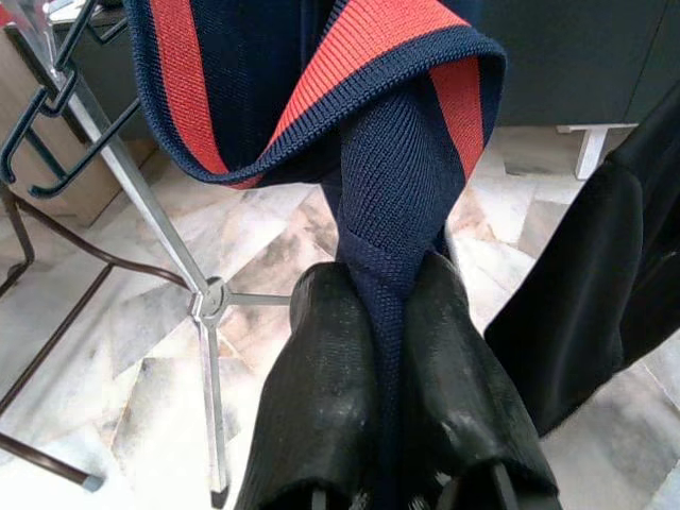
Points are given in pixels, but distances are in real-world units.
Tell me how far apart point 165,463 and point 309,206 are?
0.718 m

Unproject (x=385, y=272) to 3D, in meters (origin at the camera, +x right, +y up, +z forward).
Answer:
(0.007, -0.003, 0.069)

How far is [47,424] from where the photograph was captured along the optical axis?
86.5cm

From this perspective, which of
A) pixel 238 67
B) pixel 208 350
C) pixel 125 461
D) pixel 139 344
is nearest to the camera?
pixel 238 67

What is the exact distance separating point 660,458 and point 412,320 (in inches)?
32.76

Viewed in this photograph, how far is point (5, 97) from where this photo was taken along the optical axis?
101.8cm

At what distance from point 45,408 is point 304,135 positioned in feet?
3.559

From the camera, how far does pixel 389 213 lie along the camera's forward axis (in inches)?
2.75

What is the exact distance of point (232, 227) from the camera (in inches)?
47.46

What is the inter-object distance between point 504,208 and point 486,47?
1.080 metres

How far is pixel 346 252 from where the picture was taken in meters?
0.073

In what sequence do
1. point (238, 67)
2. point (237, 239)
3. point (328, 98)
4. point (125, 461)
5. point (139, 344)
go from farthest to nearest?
point (237, 239)
point (139, 344)
point (125, 461)
point (238, 67)
point (328, 98)

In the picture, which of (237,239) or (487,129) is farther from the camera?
(237,239)

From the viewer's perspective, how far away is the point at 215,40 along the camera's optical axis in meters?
0.087

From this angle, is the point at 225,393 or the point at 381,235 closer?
the point at 381,235

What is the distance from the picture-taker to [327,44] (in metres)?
0.073

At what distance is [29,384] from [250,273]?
0.537 m

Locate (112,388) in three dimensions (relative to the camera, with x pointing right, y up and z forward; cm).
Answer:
(-49.0, -28.5, 89.9)

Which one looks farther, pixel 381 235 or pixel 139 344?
pixel 139 344

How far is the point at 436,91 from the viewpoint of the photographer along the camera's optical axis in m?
0.076

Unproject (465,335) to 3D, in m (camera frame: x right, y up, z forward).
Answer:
(0.018, -0.012, 0.062)

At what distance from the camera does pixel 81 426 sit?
0.848m

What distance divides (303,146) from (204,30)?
0.126 ft
